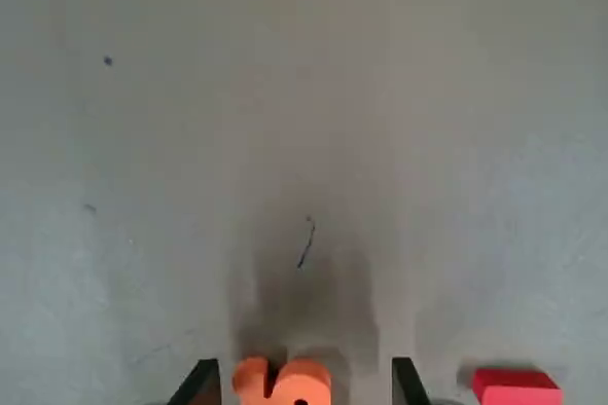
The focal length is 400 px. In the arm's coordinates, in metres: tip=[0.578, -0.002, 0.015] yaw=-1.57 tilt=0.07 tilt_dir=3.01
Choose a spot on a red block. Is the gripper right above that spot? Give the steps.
Red block: pixel (504, 391)
Where the gripper would land: (308, 370)
Offset right in the picture ≈ 0.078 m
Offset up in the picture ≈ -0.010 m
Picture right, in the arm's axes = (cos(yaw), sin(yaw)) = (cos(-1.57), sin(-1.57)) = (0.001, -1.000)
Picture up, in the arm's axes = (-sin(yaw), cos(yaw)) = (1.000, 0.001)
Move = offset right * picture right + offset up * picture up = 0.078 * (0.001, -1.000) + (-0.010) * (1.000, 0.001) = (-0.010, -0.078) m
New position = tip + move = (0.578, -0.002) + (-0.010, -0.078) = (0.568, -0.080) m
Distance to move = sqrt((-0.010)^2 + (-0.078)^2) = 0.079 m
Lined up (within 0.02 m)? 0.079 >= 0.02, so no
